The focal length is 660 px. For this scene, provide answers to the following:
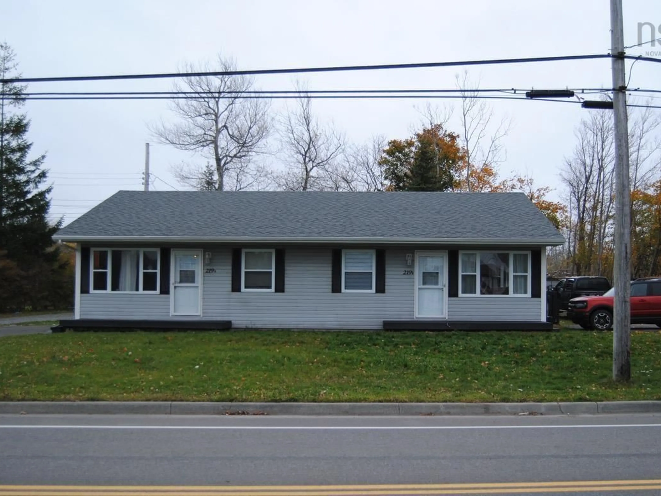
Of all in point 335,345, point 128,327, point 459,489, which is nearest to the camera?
point 459,489

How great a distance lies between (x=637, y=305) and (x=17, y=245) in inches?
1324

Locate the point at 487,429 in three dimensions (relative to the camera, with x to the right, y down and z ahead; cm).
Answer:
(228, 263, 955)

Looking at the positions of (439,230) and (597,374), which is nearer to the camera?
(597,374)

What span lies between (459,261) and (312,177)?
2936cm

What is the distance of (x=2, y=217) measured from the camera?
1537 inches

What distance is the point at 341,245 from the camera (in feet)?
65.5

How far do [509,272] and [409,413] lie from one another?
10126 mm

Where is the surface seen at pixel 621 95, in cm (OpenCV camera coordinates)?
(566, -297, 1275)

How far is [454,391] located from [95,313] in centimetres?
1252

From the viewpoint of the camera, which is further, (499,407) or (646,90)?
(646,90)

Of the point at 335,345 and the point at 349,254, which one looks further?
the point at 349,254

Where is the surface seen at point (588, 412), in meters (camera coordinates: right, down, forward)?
(4.36, 2.78, 11.09)

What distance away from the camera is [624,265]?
500 inches

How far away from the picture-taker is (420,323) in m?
19.1

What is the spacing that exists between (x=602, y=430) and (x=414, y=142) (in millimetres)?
39185

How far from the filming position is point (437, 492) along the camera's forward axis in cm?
629

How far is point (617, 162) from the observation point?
505 inches

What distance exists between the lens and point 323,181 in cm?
4845

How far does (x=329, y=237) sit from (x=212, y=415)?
9.30 m

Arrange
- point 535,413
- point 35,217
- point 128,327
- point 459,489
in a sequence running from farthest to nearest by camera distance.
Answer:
point 35,217 > point 128,327 > point 535,413 > point 459,489

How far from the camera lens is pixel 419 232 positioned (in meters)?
19.8

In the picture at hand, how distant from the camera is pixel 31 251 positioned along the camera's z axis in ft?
131
